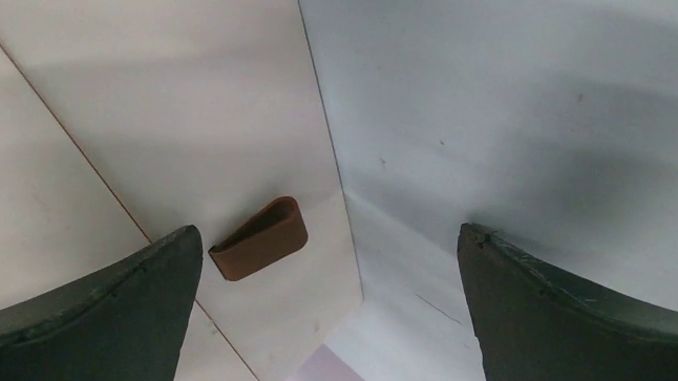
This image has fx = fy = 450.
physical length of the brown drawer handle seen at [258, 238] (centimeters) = 3.5
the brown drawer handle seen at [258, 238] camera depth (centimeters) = 15.9
